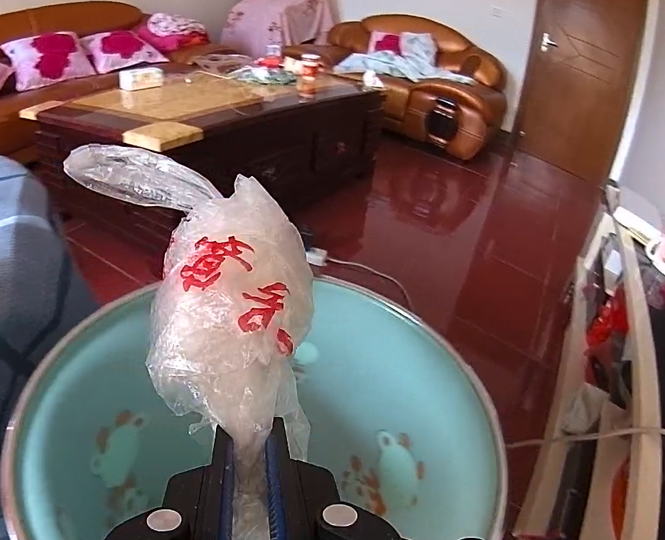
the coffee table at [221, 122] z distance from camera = 3 feet.
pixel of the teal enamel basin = [434, 371]
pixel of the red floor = [484, 243]
